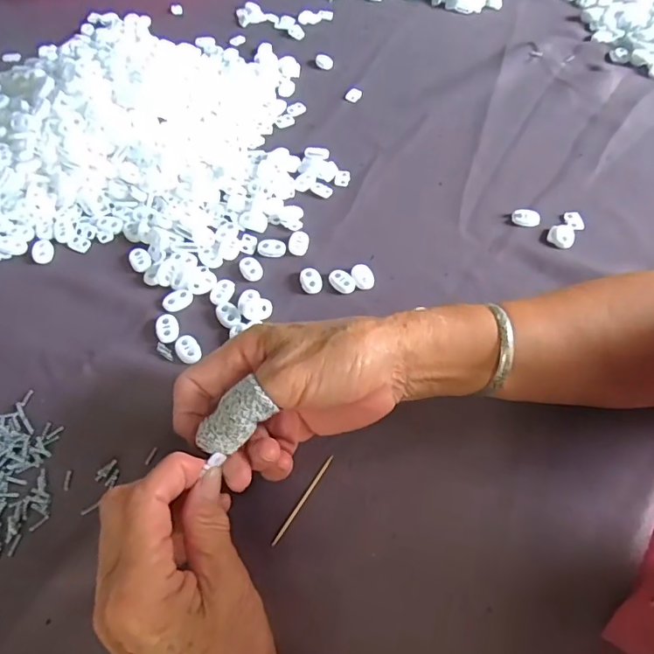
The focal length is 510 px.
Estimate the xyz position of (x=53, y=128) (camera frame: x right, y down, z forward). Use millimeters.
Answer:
(-235, -170, 435)

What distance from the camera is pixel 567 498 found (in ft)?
0.969

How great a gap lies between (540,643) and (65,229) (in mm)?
439

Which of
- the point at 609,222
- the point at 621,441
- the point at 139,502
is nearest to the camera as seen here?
the point at 139,502

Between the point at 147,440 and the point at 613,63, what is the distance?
615 millimetres

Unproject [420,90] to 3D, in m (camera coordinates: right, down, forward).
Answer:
(0.099, -0.248, 0.531)

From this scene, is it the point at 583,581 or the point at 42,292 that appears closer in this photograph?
the point at 583,581

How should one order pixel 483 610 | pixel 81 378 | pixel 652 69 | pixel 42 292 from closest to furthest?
pixel 483 610
pixel 81 378
pixel 42 292
pixel 652 69

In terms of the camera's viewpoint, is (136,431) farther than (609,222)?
No

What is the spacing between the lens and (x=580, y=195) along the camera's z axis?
0.442 metres

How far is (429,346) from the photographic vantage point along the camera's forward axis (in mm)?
276

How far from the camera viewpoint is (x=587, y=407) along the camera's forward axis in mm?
317

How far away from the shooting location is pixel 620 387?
0.999 feet

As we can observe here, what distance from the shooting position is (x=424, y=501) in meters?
0.298

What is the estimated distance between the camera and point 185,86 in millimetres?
480

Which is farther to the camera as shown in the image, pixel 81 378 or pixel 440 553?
pixel 81 378

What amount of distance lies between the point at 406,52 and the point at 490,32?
0.126 metres

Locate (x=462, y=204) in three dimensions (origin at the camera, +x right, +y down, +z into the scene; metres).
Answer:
(0.118, -0.108, 0.443)

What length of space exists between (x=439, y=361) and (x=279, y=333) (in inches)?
3.52

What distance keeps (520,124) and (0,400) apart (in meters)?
0.504

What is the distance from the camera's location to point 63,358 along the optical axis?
35.2cm

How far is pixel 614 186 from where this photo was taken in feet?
1.483

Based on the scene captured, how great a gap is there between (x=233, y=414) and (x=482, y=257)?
0.823 ft
